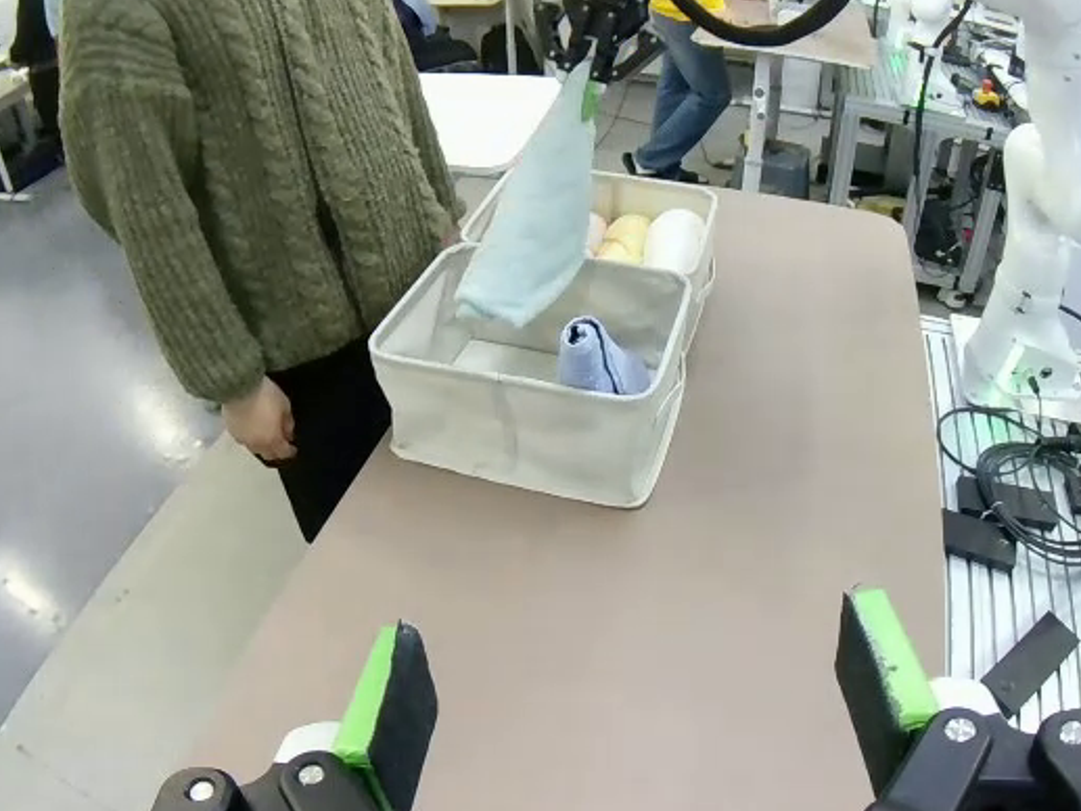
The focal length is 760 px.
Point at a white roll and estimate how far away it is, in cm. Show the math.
Pixel: (674, 243)
Edges: (649, 233), (702, 246)
Size in pixels = √((702 - 649)² + (246 - 233)²) = 55 px
Physical size ≈ 7.0 cm
Distance from the camera = focal length · physical size / size in pixels = 760 · 7.0 / 55 = 96.7 cm
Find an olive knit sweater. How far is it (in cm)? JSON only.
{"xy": [243, 88], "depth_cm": 64.7}
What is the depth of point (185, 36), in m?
0.591
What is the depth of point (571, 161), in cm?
66.2
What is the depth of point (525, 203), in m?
0.656
